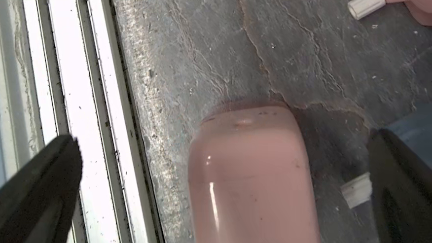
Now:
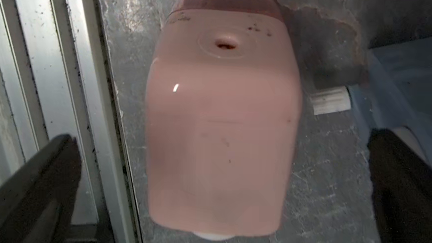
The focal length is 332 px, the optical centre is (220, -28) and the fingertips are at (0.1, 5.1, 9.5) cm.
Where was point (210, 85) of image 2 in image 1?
[232, 151]
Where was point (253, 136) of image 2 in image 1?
[274, 187]
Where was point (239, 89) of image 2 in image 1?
[254, 147]
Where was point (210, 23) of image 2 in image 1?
[229, 117]
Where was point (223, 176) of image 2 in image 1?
[259, 236]
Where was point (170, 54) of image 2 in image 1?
[201, 139]
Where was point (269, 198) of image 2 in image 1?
out of view
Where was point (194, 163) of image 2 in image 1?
[233, 228]
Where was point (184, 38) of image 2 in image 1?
[210, 128]
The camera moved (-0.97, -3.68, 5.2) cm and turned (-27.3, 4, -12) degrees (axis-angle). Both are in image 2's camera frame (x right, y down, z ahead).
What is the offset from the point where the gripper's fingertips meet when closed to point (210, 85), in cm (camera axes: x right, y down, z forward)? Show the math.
Same point in image 1: (232, 151)
Lens distortion: small
Corrected for the turn = (232, 151) rotated by (27.3, -4, 12) degrees = (191, -24)
Shift in y = -24 - 85 = -109 px
Pixels from centre = -24 - (-28) = 4 px
Depth = (focal length * move down - pixels from centre * move ahead) / shift = (332 * (-3.68) - 4 * 5.2) / (-109) = (-1221.76 - 20.8) / (-109) = -1242.56 / (-109) = 11.4 cm
Right of the camera ≈ -0.3 cm
Down from the camera ≈ 3.7 cm
Offset = (right, down, depth) - fingertips = (-0.3, 3.7, 11.4) - (0.1, 5.1, 9.5) = (-0.4, -1.4, 1.9) cm
Would the fingertips close on that exact spot? no
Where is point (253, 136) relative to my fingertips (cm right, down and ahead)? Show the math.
Same point in image 1: (274, 187)
Lens distortion: small
Corrected for the turn = (274, 187) rotated by (27.3, -4, 12) degrees = (220, 8)
Shift in y = 8 - 136 = -128 px
Pixels from centre = 8 - (-28) = 36 px
Depth = (focal length * move down - pixels from centre * move ahead) / shift = (332 * (-3.68) - 36 * 5.2) / (-128) = (-1221.76 - 187.2) / (-128) = -1408.96 / (-128) = 11.0 cm
Right of the camera ≈ 1.1 cm
Down from the camera ≈ 5.1 cm
Offset = (right, down, depth) - fingertips = (1.1, 5.1, 11.0) - (0.1, 5.1, 9.5) = (1.0, 0.0, 1.5) cm
Would the fingertips close on that exact spot? maybe
